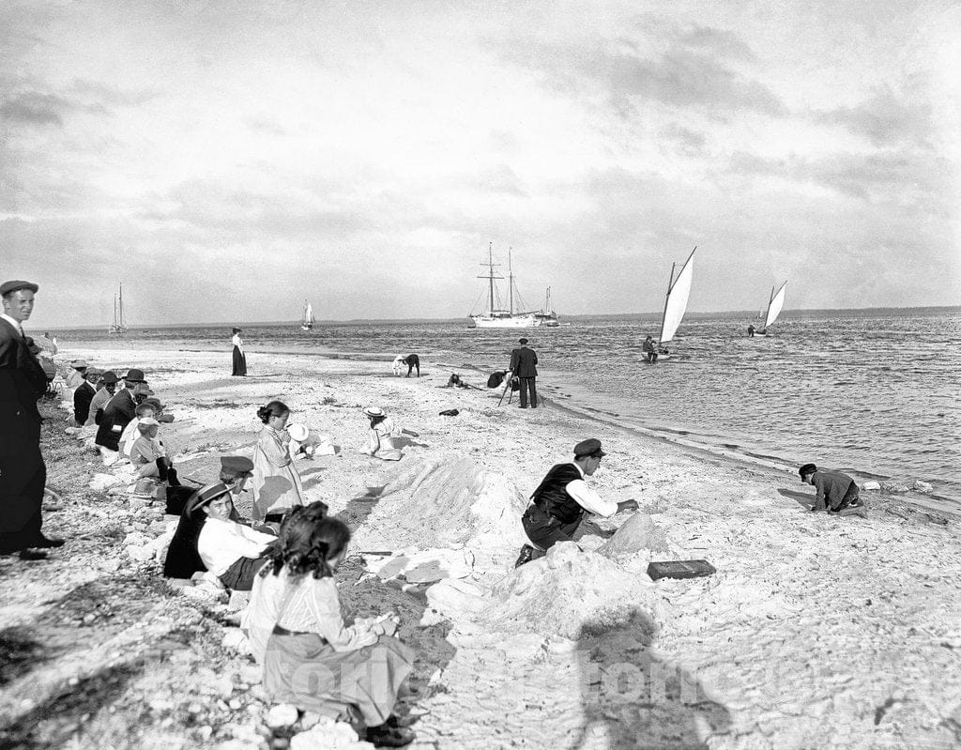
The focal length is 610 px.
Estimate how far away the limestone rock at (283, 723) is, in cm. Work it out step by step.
Opposite edges: (265, 720), (299, 720)
Actual span ≈ 18.5 cm
Span in the image = 299 - 265 = 34 px
Distance = focal length · actual span / span in the image = 610 · 18.5 / 34 = 331.9 cm
